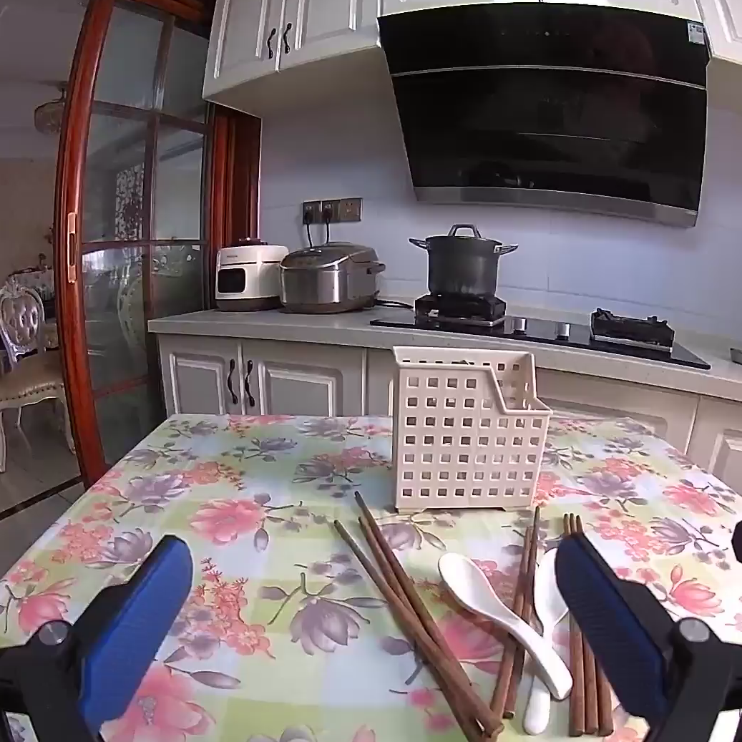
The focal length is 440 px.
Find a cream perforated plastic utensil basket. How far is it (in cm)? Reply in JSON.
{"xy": [473, 421], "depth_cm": 39.4}
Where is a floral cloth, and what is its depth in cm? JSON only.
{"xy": [286, 718], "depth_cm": 20.6}
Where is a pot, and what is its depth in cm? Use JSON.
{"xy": [461, 262], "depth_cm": 107.1}
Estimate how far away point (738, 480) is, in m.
0.712
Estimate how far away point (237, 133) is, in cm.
155.0
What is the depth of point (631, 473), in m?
0.512
